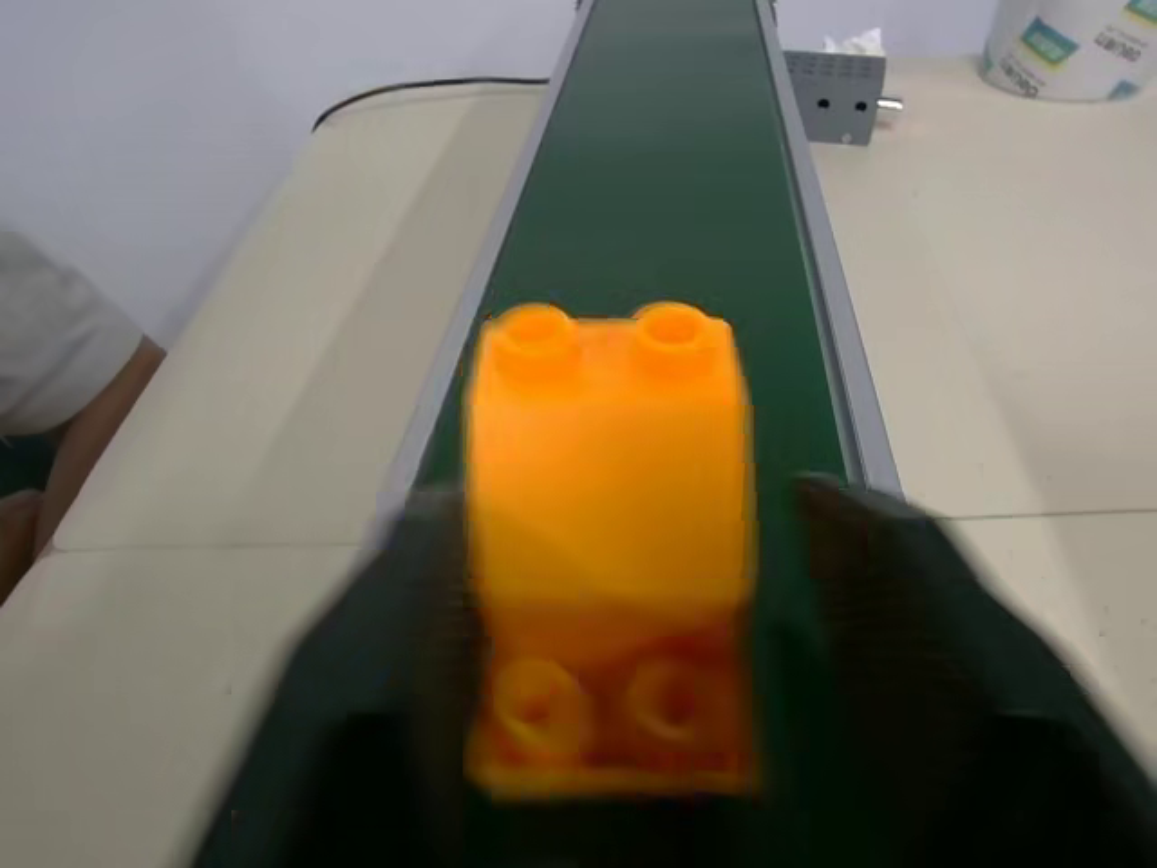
The block length? I need it in m. A rough figure will do.
~0.06 m

How about the block, does it exceed 0.08 m across?
nope

Camera distance of the block? I need it in m. A rough figure will do.
~0.09 m

